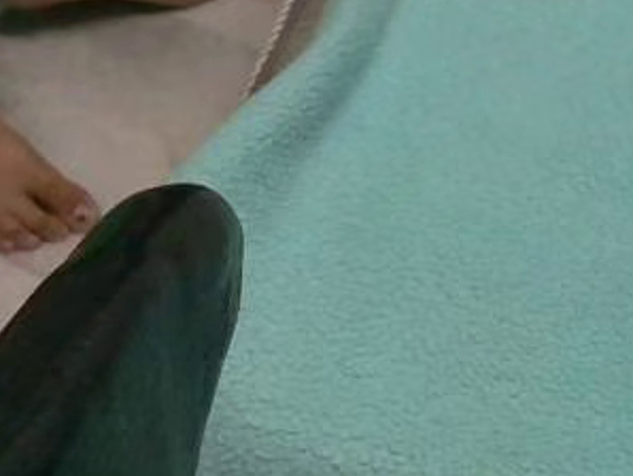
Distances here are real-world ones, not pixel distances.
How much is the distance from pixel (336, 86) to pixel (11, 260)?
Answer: 56.6 centimeters
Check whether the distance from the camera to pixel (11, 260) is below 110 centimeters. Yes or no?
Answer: yes
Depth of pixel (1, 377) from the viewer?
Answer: 6.8 centimeters
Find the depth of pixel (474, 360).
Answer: 20.8 centimeters
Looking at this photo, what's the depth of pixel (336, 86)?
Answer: 25.3 centimeters
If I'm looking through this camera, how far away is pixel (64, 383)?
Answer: 6.7 centimeters
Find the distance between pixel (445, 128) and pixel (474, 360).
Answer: 7.6 centimeters
